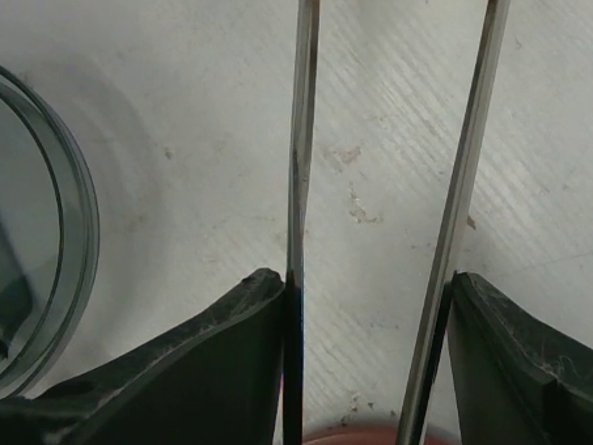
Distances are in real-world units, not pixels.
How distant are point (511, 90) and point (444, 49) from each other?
31 mm

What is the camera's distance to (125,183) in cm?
25.1

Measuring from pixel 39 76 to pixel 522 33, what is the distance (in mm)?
203

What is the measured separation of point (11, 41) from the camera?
26.1 cm

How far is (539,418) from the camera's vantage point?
66 mm

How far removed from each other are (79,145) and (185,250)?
6.5 centimetres

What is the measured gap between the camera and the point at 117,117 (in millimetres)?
251

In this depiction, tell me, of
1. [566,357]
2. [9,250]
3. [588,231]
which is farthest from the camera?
[9,250]

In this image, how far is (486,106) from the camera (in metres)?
0.213

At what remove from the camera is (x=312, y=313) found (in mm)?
233

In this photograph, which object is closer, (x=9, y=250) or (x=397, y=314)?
(x=397, y=314)

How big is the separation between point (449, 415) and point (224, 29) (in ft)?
0.593

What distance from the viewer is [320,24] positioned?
0.228 m

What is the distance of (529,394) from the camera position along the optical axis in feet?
0.231

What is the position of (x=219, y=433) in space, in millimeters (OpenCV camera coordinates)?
(-11, 32, 88)

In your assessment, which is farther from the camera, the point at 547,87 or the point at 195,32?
the point at 195,32

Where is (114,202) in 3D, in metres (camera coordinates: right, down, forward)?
(-0.075, -0.009, 0.252)

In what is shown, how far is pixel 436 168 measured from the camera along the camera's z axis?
0.718 ft

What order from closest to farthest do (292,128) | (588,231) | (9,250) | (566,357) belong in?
(566,357), (588,231), (292,128), (9,250)

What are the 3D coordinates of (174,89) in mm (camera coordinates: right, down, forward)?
(-49, -55, 244)

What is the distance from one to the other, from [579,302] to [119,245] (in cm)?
18.9

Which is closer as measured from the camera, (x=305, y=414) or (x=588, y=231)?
(x=588, y=231)

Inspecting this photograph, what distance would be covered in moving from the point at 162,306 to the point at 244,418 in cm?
15.2
